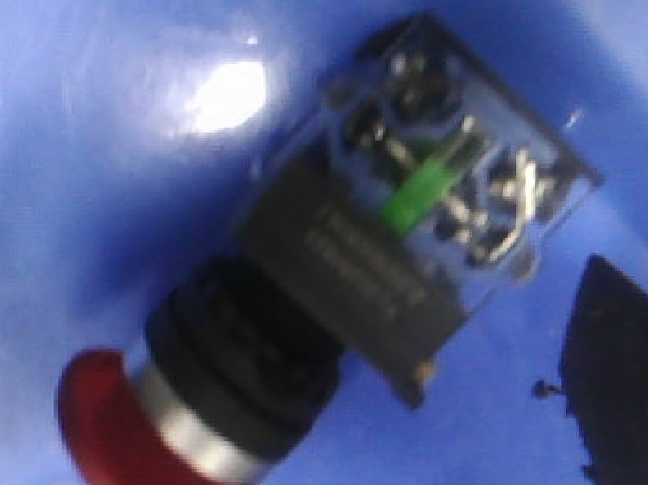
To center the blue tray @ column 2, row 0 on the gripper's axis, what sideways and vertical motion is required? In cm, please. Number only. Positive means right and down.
(-4.2, -4.9)

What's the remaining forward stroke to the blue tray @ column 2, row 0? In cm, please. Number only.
2.9

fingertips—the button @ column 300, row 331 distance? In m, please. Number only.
0.014

